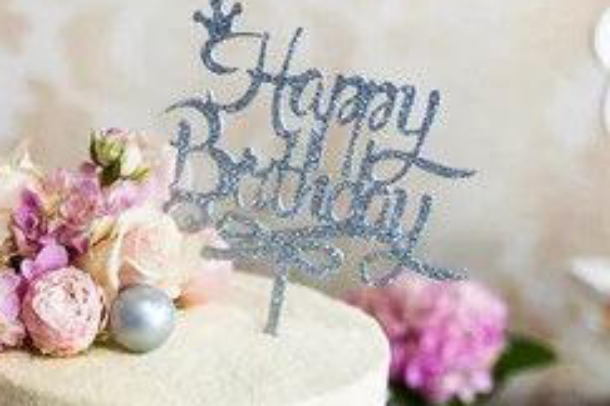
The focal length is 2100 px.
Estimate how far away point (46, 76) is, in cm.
127.6
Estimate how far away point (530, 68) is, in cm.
128.2
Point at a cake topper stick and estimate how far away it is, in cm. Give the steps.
Position in the image: (297, 171)
Edge pixels: (194, 18), (458, 279)
Span in the image = sqrt((458 - 194)^2 + (279 - 18)^2) = 371 px
Real span ≈ 14.5 cm
Distance from the camera = focal length * real span / span in the image = 2100 * 14.5 / 371 = 82.1 cm
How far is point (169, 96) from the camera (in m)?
1.282
